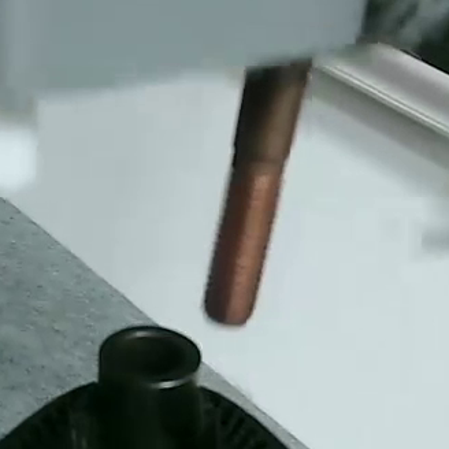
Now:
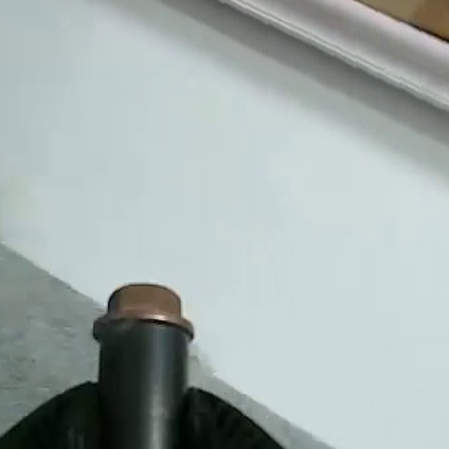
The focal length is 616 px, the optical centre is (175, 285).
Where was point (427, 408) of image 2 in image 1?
out of view
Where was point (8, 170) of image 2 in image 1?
[154, 240]
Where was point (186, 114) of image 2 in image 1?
[334, 205]
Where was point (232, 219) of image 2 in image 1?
[369, 312]
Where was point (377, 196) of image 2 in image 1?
out of view
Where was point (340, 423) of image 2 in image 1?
out of view
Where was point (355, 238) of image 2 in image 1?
out of view
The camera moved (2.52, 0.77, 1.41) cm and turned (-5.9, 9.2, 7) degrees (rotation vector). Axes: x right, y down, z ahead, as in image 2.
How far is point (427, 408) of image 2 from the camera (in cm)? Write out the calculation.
In image 1: out of view, so can't triangulate
Depth ~ 43.1 cm
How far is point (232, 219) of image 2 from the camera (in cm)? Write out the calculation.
In image 1: (369, 312)
Lens distortion: small
With the camera's turn undone = (369, 312) rotated by (5.9, -9.2, -7) degrees = (263, 232)
Parallax in x = 263 - 232 = 31 px
Pixels from centre = 263 - 175 = 88 px
Depth = (focal length * move right - pixels from centre * move ahead) / parallax = (616 * 2.52 - 88 * 1.41) / 31 = (1552.32 - 124.08) / 31 = 1428.24 / 31 = 46.1 cm
